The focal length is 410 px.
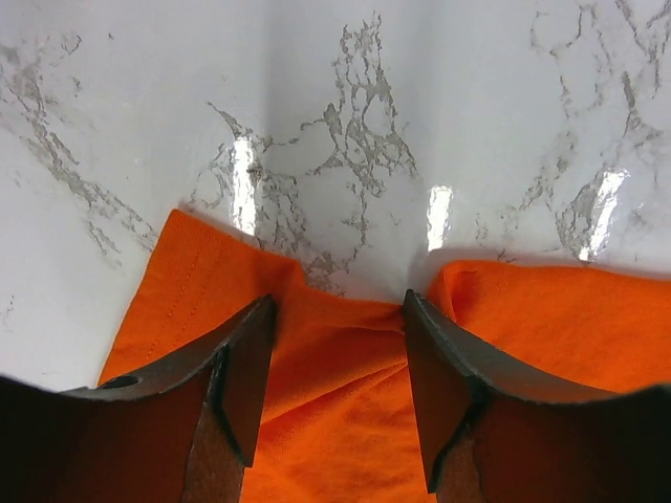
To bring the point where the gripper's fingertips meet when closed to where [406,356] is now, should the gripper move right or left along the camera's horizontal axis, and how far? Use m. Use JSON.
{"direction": "right", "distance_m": 0.026}

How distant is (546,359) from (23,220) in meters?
0.198

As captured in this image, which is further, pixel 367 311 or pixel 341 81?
pixel 367 311

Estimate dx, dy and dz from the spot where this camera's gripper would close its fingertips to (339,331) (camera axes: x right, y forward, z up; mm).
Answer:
(1, 2, -10)

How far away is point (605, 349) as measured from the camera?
15.6cm

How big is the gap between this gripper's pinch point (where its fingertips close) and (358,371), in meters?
0.026

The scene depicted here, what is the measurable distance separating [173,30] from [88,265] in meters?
0.086

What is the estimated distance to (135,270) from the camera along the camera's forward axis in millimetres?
148

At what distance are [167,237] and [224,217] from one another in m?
0.022

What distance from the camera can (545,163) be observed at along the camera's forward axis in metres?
0.133

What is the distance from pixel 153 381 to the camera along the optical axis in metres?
0.073

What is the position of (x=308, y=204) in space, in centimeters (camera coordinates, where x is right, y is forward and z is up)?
(-1.1, 13.9, 1.6)

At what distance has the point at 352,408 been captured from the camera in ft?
0.542

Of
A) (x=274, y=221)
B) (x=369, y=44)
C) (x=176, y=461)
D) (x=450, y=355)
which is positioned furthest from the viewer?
(x=274, y=221)

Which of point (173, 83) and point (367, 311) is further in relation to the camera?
point (367, 311)

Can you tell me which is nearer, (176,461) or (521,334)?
(176,461)

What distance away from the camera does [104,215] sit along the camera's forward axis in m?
0.141

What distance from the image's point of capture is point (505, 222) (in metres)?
0.141

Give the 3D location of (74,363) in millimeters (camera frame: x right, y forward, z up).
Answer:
(-107, 163, -44)

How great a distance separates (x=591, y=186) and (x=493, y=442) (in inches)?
4.24

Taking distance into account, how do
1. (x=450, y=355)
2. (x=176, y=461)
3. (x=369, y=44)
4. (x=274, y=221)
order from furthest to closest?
(x=274, y=221) > (x=369, y=44) > (x=450, y=355) > (x=176, y=461)

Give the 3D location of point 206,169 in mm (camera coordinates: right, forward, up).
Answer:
(-44, 134, 28)

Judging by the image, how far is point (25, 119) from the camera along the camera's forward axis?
0.129 metres

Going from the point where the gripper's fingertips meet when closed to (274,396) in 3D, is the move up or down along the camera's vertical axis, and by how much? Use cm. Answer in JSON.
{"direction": "down", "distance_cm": 3.7}

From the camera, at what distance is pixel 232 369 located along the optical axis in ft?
0.307

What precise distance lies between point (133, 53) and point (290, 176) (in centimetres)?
5.9
